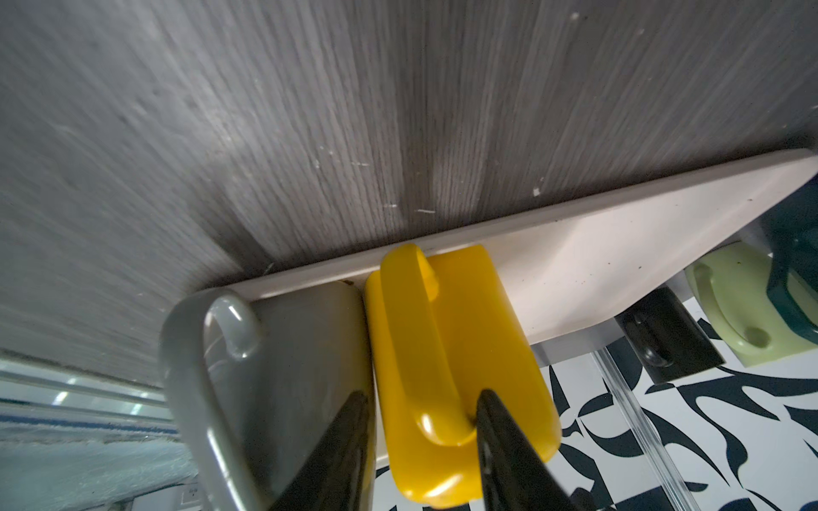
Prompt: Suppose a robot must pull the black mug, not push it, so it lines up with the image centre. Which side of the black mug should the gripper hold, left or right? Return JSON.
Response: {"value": "left"}

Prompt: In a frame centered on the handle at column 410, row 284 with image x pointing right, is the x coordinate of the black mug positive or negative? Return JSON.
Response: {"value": "positive"}

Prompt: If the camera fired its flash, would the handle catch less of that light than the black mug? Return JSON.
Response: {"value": "no"}

